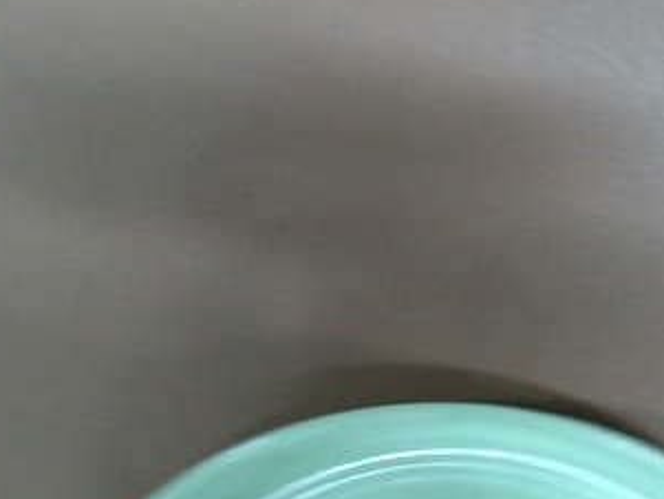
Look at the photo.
Q1. Determine the distance from the spot at (563, 67) to the spot at (201, 144). Measure in millimetres. Leave out the unit.
A1. 81

Q2. how far away is the spot at (590, 489) from the camera in this shot
Measure in millimetres. Leave out the unit.
A2. 182

Q3. Let me know the depth of the spot at (100, 303). Measure in millimetres. Leave out the unit.
A3. 209

Q4. Can you tell if the spot at (60, 171) is more than 80 mm away from the camera? (Y/N)
A4. Y

Q5. How far off is the spot at (106, 175) from whoever took this picture? Measure in millimetres. Leave out the unit.
A5. 204

Q6. For this image, is the spot at (530, 82) less than 440 mm away from the camera? (Y/N)
A6. Y

Q7. Give the depth of the spot at (201, 144) relative to the camera. Measure in millimetres. Leave out the unit.
A7. 198

